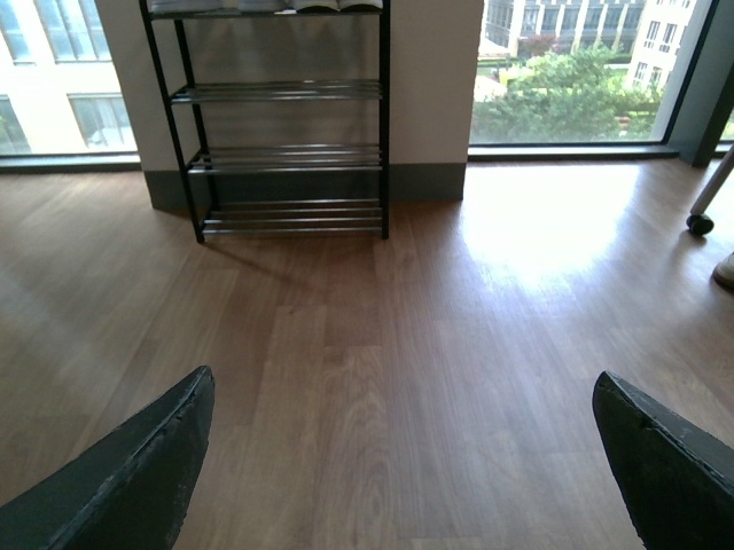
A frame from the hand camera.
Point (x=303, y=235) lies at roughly 123.7 centimetres from the camera.
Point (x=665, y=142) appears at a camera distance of 172.2 centimetres.
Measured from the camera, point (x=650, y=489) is 8.2 centimetres away.
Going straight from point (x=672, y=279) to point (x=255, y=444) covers 97.7 centimetres.
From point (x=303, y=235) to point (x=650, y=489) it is 118.8 centimetres.
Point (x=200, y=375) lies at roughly 9.1 centimetres from the camera.
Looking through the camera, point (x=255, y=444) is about 68.1 centimetres away.
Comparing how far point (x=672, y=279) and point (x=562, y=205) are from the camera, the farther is point (x=562, y=205).
